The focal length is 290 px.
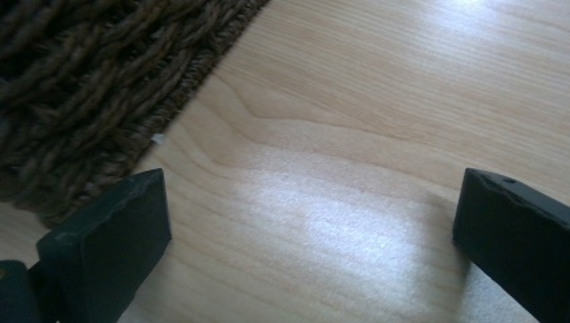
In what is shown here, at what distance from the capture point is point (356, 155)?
0.108 m

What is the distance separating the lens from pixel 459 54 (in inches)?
5.03

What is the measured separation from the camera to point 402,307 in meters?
0.086

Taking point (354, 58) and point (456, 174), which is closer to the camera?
point (456, 174)

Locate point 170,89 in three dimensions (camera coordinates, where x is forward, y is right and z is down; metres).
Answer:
(0.107, -0.042, -0.026)

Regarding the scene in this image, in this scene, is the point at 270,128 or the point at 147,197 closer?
the point at 147,197

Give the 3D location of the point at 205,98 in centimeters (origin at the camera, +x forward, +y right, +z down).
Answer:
(12.2, -3.3, -2.6)

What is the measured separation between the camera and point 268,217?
99mm

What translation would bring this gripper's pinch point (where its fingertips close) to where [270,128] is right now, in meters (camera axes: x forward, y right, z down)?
(0.002, -0.014, -0.019)

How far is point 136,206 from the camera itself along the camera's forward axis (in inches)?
2.73

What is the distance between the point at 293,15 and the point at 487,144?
0.336 feet

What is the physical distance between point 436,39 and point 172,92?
0.117 m

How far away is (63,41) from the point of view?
7.2 cm

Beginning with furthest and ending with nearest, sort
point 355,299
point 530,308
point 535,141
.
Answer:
point 535,141 → point 355,299 → point 530,308

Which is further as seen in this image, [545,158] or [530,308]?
[545,158]

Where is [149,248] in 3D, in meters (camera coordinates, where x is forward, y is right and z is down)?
(0.075, -0.035, 0.022)

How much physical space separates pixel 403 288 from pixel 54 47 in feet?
0.377

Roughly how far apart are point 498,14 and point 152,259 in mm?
177

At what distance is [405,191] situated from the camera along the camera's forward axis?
0.101 metres

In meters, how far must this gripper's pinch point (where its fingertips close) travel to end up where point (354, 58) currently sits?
0.059

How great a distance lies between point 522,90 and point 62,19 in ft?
0.520

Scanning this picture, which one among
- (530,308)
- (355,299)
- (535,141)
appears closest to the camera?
(530,308)

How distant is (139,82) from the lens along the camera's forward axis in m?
0.096

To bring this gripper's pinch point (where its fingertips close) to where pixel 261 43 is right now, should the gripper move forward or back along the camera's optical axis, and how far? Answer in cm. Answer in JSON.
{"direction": "forward", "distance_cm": 2.3}

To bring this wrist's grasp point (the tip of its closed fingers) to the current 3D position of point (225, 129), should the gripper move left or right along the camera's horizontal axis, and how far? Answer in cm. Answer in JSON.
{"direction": "left", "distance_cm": 3.2}

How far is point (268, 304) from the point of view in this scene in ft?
0.287
